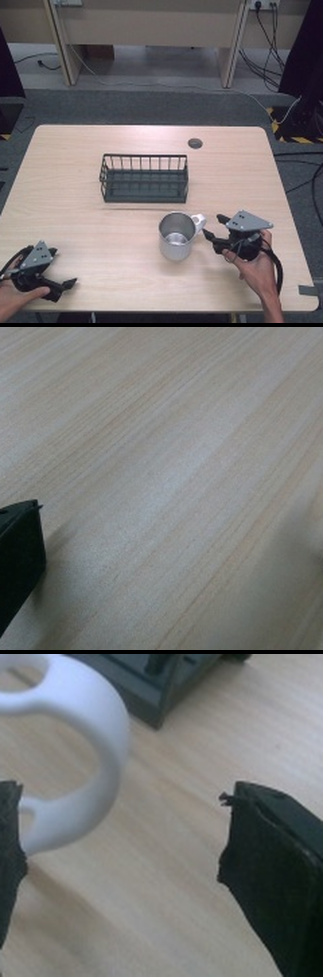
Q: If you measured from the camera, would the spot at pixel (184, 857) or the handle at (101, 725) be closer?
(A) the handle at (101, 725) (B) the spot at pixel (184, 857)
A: A
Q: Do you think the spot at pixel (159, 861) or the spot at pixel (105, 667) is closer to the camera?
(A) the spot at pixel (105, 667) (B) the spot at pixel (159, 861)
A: B
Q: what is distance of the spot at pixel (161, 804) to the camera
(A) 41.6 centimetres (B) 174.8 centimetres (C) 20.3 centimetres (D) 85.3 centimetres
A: C
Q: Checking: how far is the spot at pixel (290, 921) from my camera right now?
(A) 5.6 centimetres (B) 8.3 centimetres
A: B
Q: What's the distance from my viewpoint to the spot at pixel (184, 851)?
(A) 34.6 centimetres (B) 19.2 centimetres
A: B
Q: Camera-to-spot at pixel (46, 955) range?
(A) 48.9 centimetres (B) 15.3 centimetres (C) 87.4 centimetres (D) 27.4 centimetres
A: B
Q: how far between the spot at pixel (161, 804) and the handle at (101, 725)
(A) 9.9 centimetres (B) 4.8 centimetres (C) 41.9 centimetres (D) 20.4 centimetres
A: A
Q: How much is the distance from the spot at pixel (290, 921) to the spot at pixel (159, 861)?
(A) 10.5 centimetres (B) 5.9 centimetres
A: A
